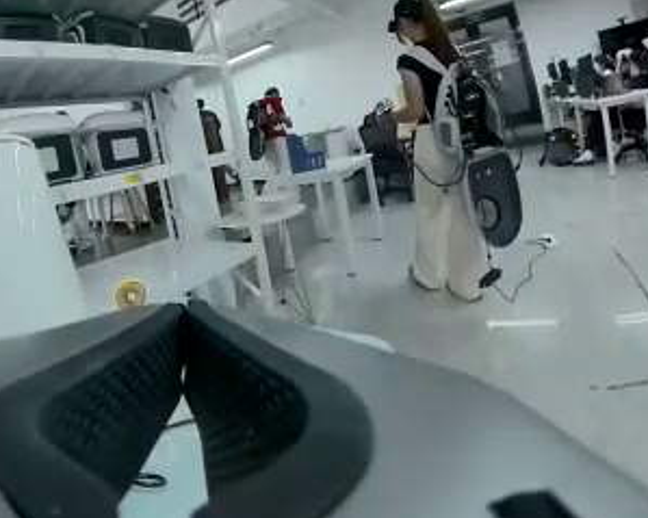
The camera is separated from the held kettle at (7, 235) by 0.17 m.
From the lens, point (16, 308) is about 0.17 m away.
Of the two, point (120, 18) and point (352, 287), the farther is point (352, 287).
